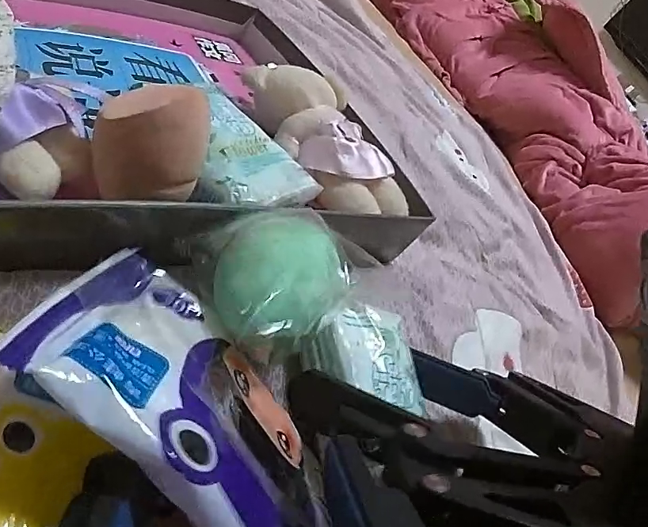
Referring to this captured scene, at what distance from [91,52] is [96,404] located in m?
0.216

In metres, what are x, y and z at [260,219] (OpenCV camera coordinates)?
(-0.019, -0.013, 0.145)

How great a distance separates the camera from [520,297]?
37.3 centimetres

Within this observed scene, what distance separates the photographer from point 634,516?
99 millimetres

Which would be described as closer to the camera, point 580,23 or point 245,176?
point 245,176

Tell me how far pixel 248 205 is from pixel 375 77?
0.363 metres

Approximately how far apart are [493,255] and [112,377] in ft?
1.198

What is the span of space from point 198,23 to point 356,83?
0.491 ft

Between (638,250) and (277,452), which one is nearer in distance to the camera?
(277,452)

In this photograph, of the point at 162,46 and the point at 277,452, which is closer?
the point at 277,452

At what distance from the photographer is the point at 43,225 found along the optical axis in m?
0.114

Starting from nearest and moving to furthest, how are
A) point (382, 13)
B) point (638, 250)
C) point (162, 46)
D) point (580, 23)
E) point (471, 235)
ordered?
point (162, 46) < point (471, 235) < point (638, 250) < point (580, 23) < point (382, 13)

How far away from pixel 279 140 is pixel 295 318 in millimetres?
127

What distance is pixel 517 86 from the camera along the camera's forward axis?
75.7 cm

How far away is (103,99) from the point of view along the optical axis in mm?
201

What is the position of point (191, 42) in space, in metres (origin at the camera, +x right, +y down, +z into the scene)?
(-0.084, -0.154, 0.302)

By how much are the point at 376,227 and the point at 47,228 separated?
14.1 centimetres

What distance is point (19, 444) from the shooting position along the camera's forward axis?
0.094 meters

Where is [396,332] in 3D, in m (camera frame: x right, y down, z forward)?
(0.030, 0.028, 0.199)

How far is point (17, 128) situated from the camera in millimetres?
123

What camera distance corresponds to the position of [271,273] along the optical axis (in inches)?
5.10

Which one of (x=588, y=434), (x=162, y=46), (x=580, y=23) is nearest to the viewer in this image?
(x=588, y=434)

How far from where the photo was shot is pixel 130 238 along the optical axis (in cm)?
13.7
